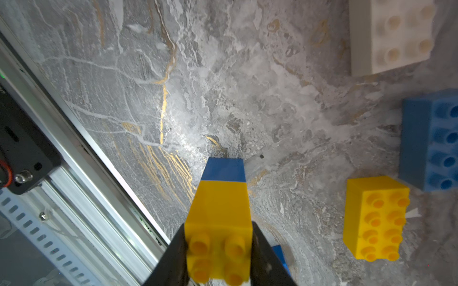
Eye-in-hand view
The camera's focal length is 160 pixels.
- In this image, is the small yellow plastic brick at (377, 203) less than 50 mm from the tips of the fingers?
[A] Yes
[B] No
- B
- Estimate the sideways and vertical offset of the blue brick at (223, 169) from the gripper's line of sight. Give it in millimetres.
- Right by 1 mm / up by 12 mm.
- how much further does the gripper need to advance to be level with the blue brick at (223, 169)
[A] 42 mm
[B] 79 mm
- A
